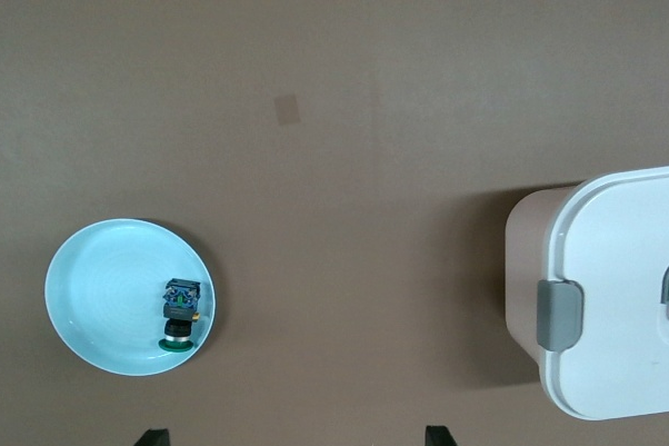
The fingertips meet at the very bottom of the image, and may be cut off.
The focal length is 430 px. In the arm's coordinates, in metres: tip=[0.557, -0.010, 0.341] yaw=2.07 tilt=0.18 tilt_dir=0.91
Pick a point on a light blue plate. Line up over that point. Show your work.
Light blue plate: pixel (110, 271)
Going straight down, the gripper lands at: (296, 249)
Error right in the picture ≈ -0.213 m
Error up in the picture ≈ -0.018 m
Picture right, in the arm's axes = (cos(yaw), sin(yaw)) = (cos(2.07), sin(2.07)) = (-0.479, 0.878)
Picture up, in the arm's axes = (-sin(yaw), cos(yaw)) = (-0.878, -0.479)
Move = error right · picture right + error up · picture up = -0.213 · (-0.479, 0.878) + (-0.018) · (-0.878, -0.479) = (0.118, -0.178) m
Goal = tip + move = (0.557, -0.010) + (0.118, -0.178) = (0.675, -0.188) m
Distance to move = √(0.118² + (-0.178)²) = 0.214 m
Lined up before the move (within 0.02 m)? 0.214 ≥ 0.02, so no
